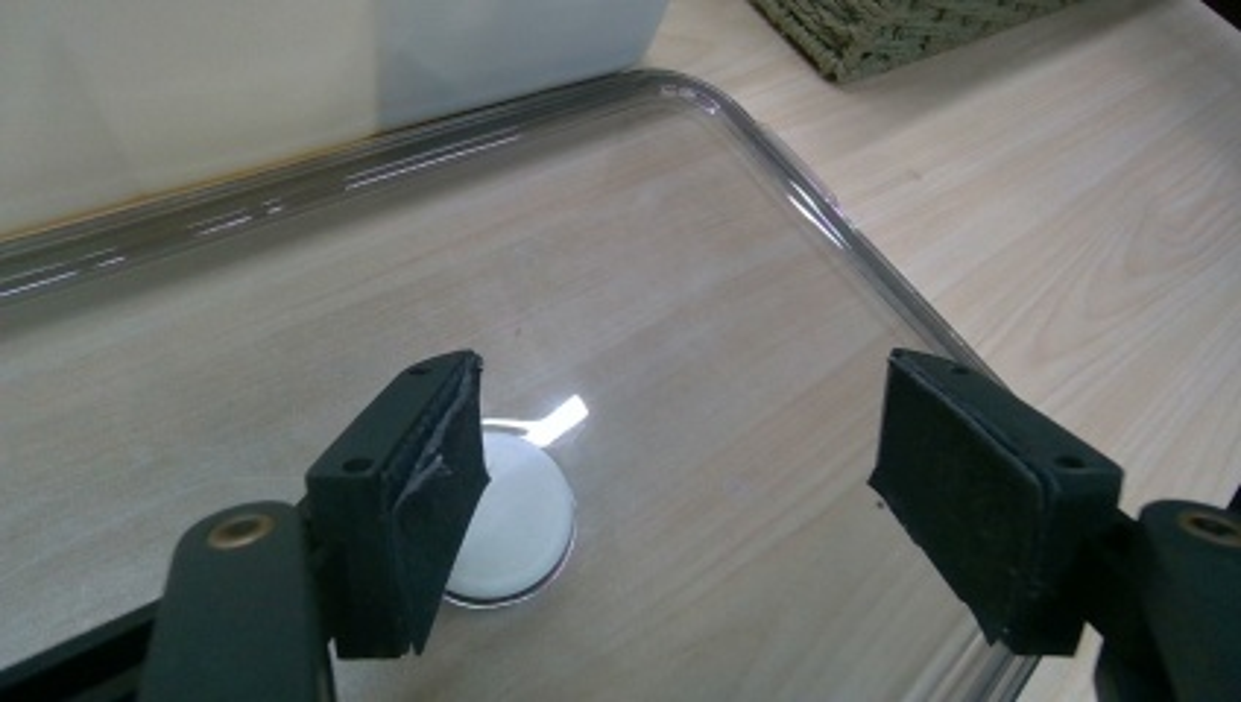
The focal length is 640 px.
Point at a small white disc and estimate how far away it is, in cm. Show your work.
Pixel: (519, 536)
Endpoints: (500, 604), (538, 448)
Size in the image = √((538 − 500)² + (604 − 448)²) = 161 px
Real size ≈ 3.3 cm
Depth = focal length × real size / size in the image = 640 × 3.3 / 161 = 13.1 cm
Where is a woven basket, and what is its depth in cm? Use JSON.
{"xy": [859, 36], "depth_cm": 23.9}
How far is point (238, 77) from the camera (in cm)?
13.4
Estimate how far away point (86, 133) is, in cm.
12.6
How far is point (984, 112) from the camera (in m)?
0.284
